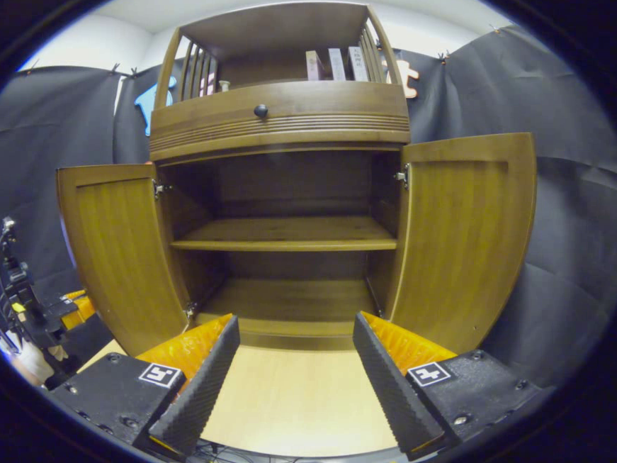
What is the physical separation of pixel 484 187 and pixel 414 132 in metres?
0.88

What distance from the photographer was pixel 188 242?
1.675 feet

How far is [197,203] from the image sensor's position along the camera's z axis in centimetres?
65.2

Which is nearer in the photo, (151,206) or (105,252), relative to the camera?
(105,252)

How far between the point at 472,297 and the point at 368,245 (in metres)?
0.26

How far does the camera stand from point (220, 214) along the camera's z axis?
32.11 inches

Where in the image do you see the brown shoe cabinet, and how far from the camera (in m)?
(278, 118), 0.388 m

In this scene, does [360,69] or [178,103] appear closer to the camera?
[178,103]

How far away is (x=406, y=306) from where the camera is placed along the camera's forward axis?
41.9cm

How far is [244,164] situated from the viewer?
766 mm

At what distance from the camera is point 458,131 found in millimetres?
861

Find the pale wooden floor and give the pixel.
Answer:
(292, 402)

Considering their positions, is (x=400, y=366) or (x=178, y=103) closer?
(x=400, y=366)

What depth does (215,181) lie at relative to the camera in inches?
30.51

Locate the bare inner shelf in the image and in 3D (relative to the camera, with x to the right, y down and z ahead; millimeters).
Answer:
[285,235], at (-56, 12, 554)

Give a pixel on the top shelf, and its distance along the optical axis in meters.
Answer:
(269, 68), 0.666 meters

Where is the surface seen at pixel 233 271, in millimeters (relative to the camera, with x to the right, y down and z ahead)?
(-306, 186, 874)

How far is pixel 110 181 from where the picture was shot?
12.03 inches

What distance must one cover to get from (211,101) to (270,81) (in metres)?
0.46

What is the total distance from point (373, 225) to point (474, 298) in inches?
16.38

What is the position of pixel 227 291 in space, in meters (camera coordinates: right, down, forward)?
(-0.298, 0.254, 0.767)
